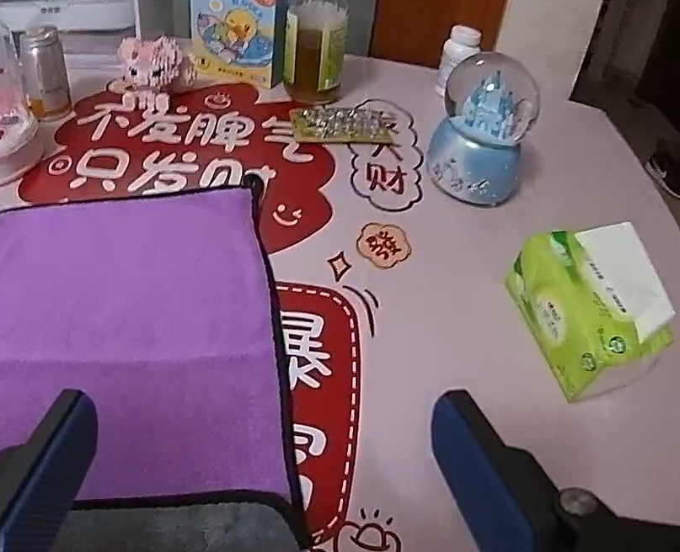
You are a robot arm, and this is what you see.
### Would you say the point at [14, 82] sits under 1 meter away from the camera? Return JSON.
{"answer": true}

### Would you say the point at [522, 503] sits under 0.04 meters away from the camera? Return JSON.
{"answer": false}

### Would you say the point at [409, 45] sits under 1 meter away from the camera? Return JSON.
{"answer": true}

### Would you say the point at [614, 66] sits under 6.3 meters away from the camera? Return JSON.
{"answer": true}

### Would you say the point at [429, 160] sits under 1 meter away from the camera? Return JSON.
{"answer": true}

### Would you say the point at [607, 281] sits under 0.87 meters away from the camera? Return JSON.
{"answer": true}

